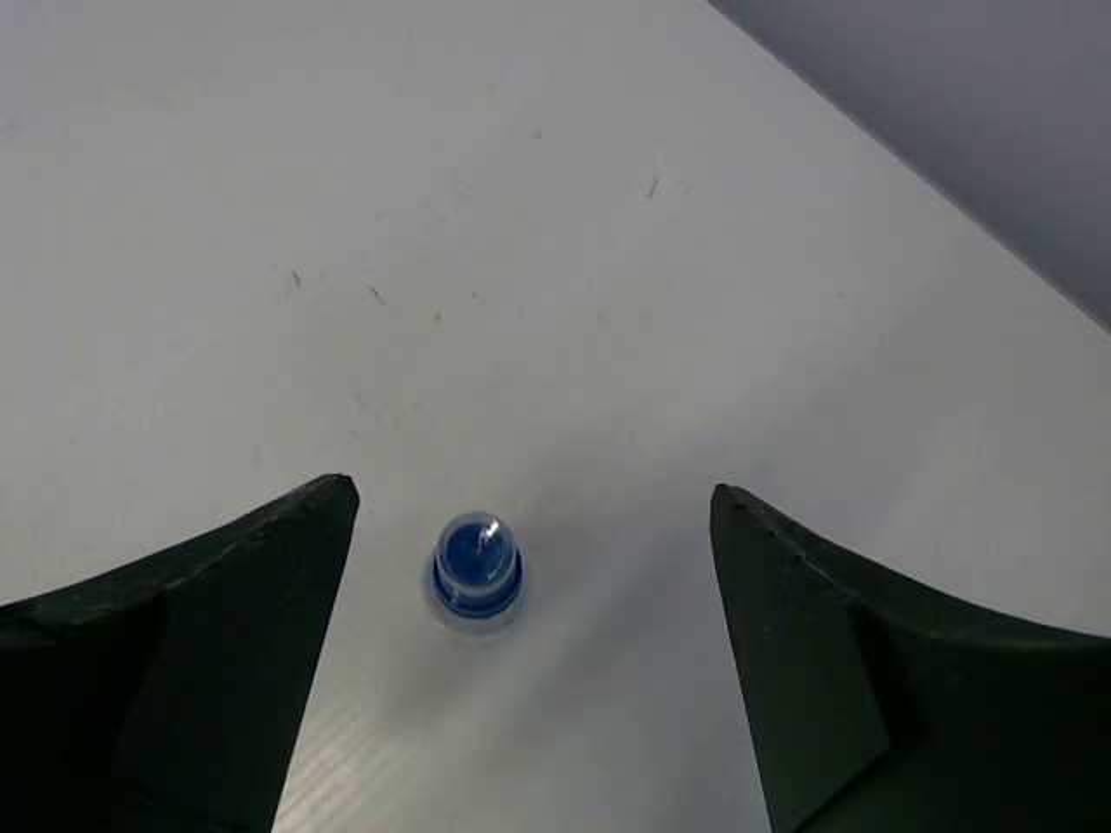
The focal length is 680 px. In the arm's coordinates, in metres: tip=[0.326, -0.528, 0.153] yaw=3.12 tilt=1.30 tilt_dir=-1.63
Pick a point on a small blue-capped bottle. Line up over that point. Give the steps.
Small blue-capped bottle: at (476, 564)
Going straight down, the gripper lands at: (496, 595)
Offset right in the picture ~ -0.011 m
Offset up in the picture ~ -0.012 m, after correcting for the viewing angle (in raw pixels, the point is above the landing spot)
Picture right, in the arm's axes = (cos(yaw), sin(yaw)) = (cos(3.12), sin(3.12)) = (-1.000, 0.022)
Picture up, in the arm's axes = (-sin(yaw), cos(yaw)) = (-0.022, -1.000)
Move = offset right * picture right + offset up * picture up = -0.011 * (-1.000, 0.022) + (-0.012) * (-0.022, -1.000) = (0.011, 0.012) m
Target = tip + move = (0.326, -0.528) + (0.011, 0.012) = (0.337, -0.516) m
Length of the move = sqrt(0.011**2 + 0.012**2) = 0.016 m
Lined up before moving (within 0.02 m)? 0.016 < 0.02, so yes
